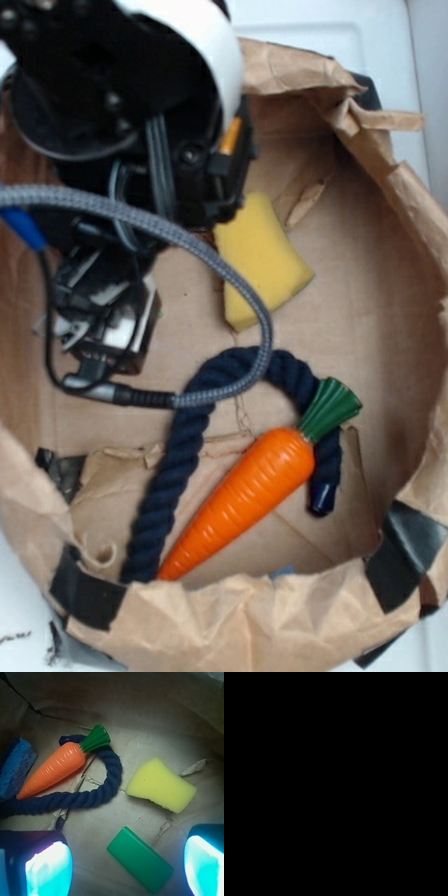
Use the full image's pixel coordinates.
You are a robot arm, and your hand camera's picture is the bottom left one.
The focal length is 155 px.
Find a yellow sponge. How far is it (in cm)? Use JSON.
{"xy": [161, 785], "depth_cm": 13.4}
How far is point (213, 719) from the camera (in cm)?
11.7
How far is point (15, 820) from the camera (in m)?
0.170
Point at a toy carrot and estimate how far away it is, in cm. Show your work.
Location: (56, 769)
Edges: (53, 753), (69, 774)
Apparent size = sqrt((69 - 53)**2 + (774 - 753)**2) = 26 px
Actual size ~ 2.8 cm
Distance = focal length * actual size / apparent size = 155 * 2.8 / 26 = 16.7 cm
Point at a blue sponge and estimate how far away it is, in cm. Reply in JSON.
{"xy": [13, 767], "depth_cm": 16.3}
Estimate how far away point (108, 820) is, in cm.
16.9
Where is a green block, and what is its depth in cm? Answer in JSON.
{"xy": [139, 859], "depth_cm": 14.4}
